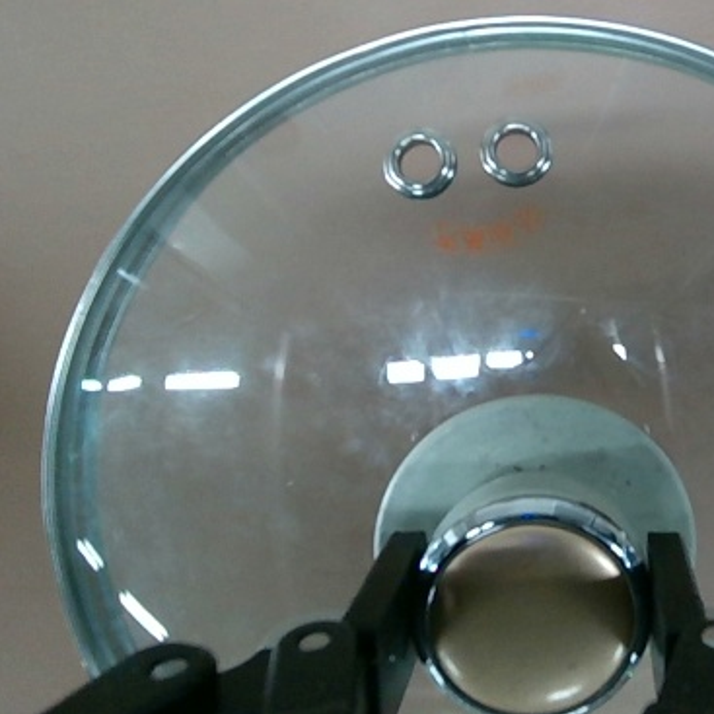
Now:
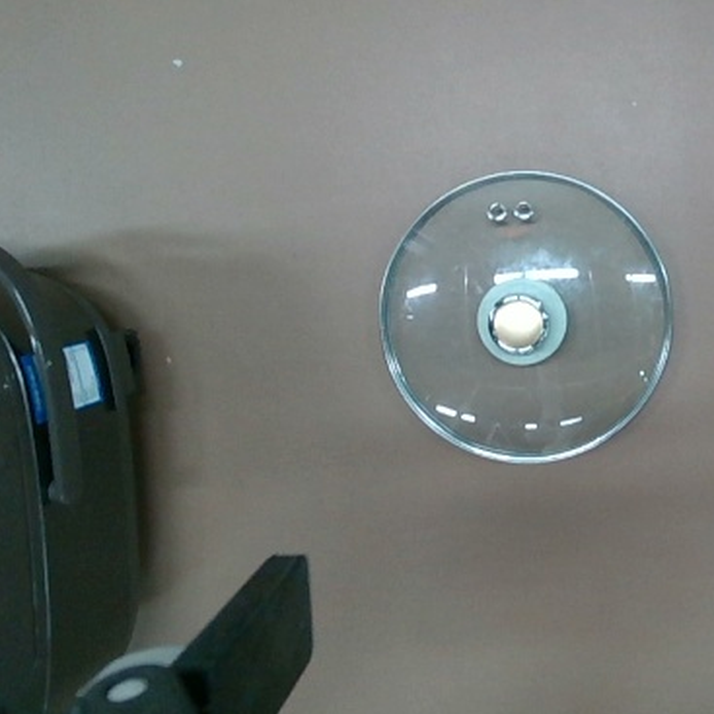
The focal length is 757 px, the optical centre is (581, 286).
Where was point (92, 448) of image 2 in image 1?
out of view
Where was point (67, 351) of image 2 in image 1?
out of view
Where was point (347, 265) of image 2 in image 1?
[15, 276]
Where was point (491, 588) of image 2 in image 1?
hidden
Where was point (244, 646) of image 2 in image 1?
on the gripper
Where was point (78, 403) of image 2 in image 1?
out of view
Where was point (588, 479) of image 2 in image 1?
hidden
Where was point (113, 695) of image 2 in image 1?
on the gripper
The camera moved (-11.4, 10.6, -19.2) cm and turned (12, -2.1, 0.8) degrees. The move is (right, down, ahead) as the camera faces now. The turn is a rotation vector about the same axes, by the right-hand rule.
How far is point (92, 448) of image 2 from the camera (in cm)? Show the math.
Match in image 1: out of view, so can't triangulate
Estimated depth ~ 53.9 cm
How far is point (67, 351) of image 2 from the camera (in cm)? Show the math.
Match in image 1: out of view, so can't triangulate
Estimated depth ~ 51.9 cm
